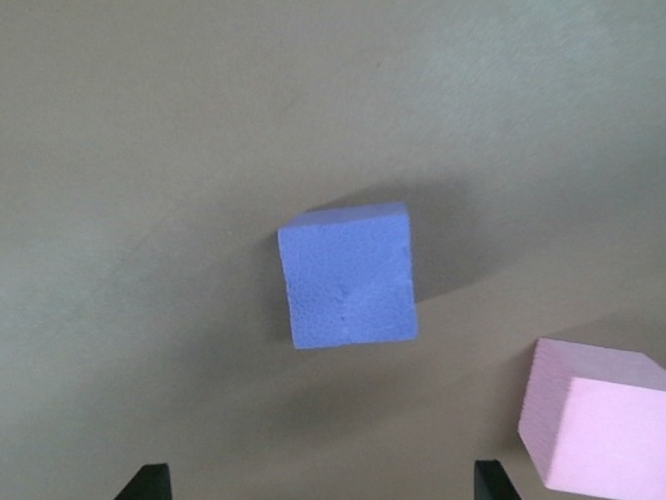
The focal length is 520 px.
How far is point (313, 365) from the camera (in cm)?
30.9
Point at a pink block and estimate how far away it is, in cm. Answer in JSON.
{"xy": [608, 419], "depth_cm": 24.5}
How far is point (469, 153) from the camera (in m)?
0.276
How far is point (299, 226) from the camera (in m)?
0.229
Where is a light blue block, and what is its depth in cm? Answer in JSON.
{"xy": [344, 255], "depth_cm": 22.9}
